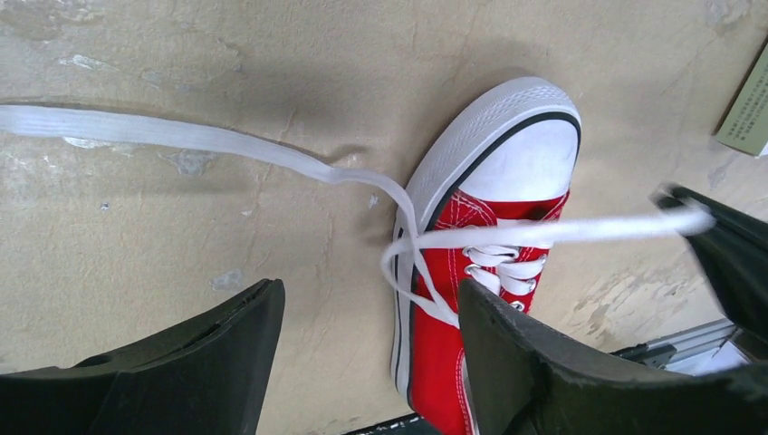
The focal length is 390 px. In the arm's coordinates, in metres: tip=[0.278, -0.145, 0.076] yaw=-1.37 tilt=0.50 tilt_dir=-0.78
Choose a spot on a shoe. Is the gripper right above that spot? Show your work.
Shoe: pixel (492, 177)
Where the gripper would land: (321, 209)
Error right in the picture ≈ 0.070 m
Error up in the picture ≈ 0.023 m
Picture right, in the arm's axes = (cos(yaw), sin(yaw)) = (cos(-1.37), sin(-1.37)) = (0.199, -0.980)
Picture up, in the arm's axes = (-sin(yaw), cos(yaw)) = (0.980, 0.199)
Move = error right × picture right + error up × picture up = 0.070 × (0.199, -0.980) + 0.023 × (0.980, 0.199) = (0.036, -0.064) m
New position = tip + move = (0.278, -0.145) + (0.036, -0.064) = (0.314, -0.209) m
Distance to move = √(0.036² + (-0.064)²) = 0.073 m
Lined up (within 0.02 m)? 0.073 ≥ 0.02, so no
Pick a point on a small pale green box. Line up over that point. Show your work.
Small pale green box: pixel (743, 133)
Where the gripper would land: (321, 209)
Error right in the picture ≈ 0.319 m
Error up in the picture ≈ 0.005 m
Picture right, in the arm's axes = (cos(yaw), sin(yaw)) = (cos(-1.37), sin(-1.37)) = (0.199, -0.980)
Picture up, in the arm's axes = (-sin(yaw), cos(yaw)) = (0.980, 0.199)
Move = error right × picture right + error up × picture up = 0.319 × (0.199, -0.980) + 0.005 × (0.980, 0.199) = (0.068, -0.312) m
New position = tip + move = (0.278, -0.145) + (0.068, -0.312) = (0.346, -0.457) m
Distance to move = √(0.068² + (-0.312)²) = 0.319 m
Lined up already (within 0.02 m)? 0.319 ≥ 0.02, so no
